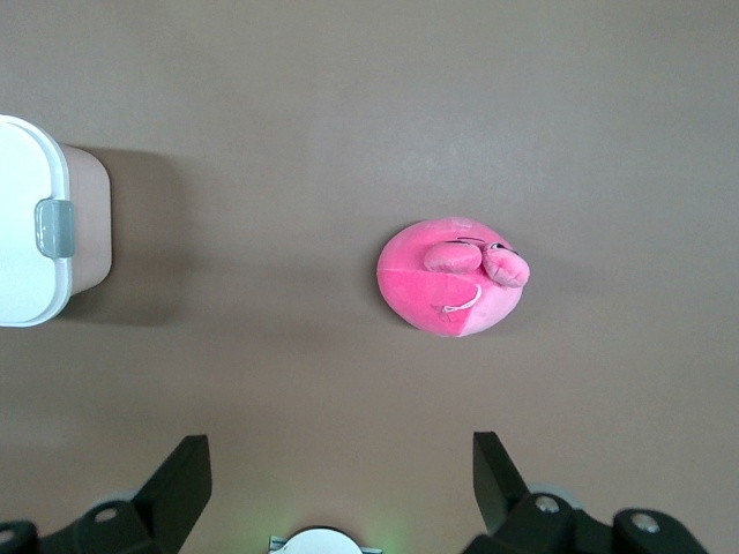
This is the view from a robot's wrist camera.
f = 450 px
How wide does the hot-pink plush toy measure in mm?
163 mm
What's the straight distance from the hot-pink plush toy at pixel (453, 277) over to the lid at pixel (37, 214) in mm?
462 mm
